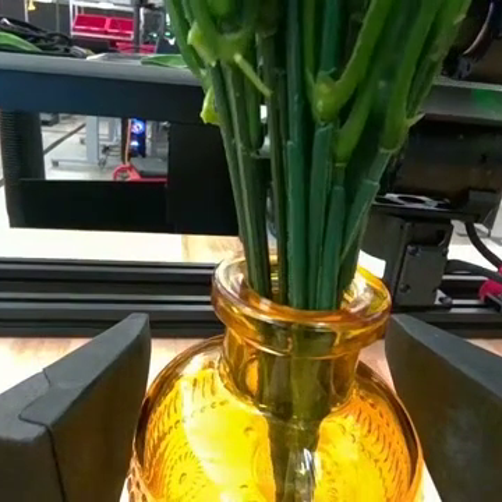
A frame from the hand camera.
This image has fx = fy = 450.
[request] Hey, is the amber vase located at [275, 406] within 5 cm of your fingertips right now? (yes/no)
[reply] yes
